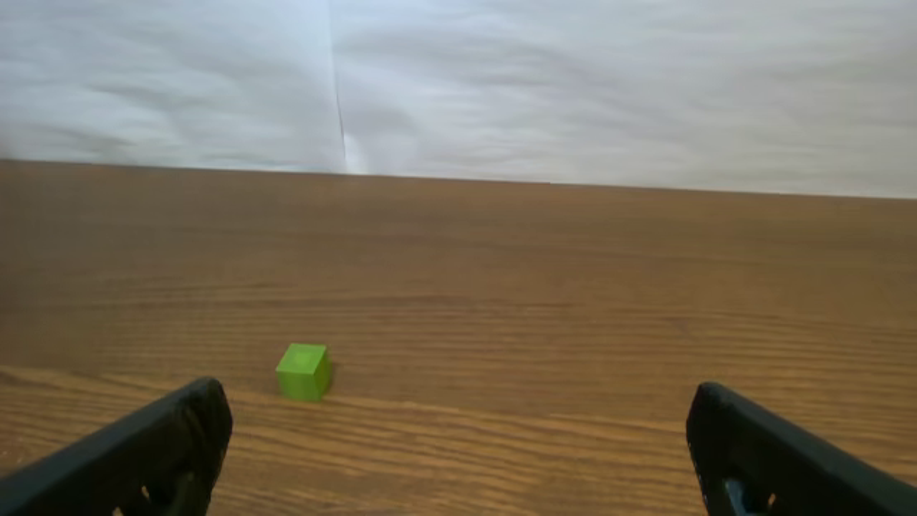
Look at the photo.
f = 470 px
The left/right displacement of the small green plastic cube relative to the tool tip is 11.2cm to the left.
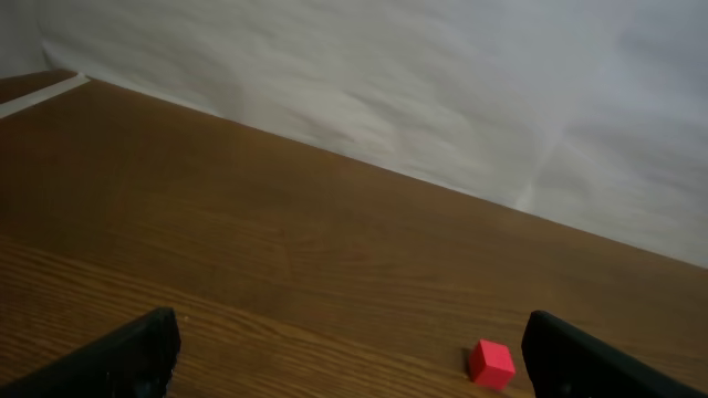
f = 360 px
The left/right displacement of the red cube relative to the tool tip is 11.7cm to the right.
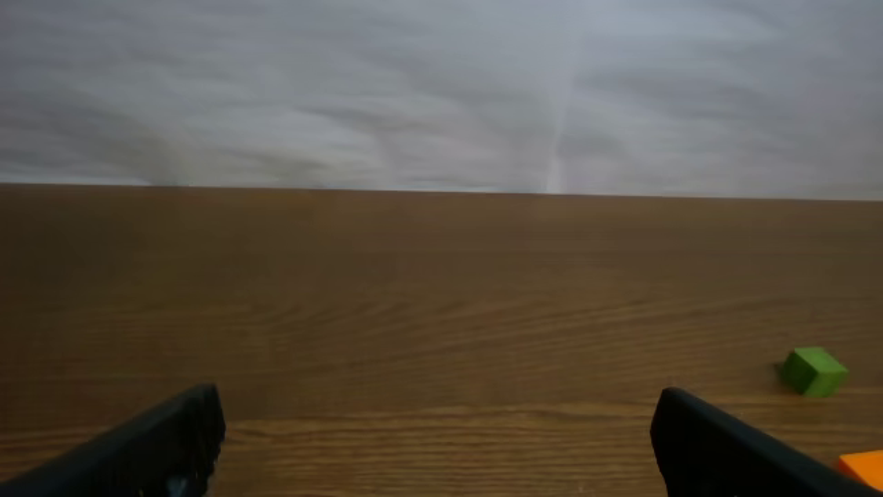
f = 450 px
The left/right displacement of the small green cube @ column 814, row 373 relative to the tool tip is 28.6cm to the right.
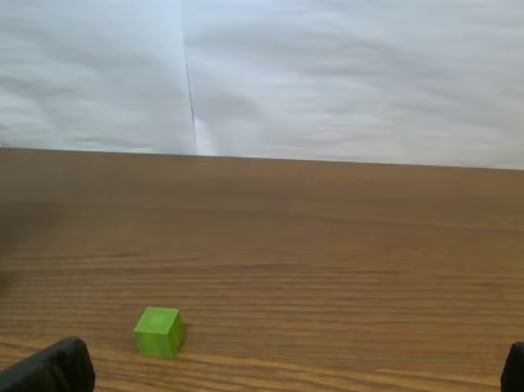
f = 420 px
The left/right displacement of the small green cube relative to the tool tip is 11.2cm to the left.
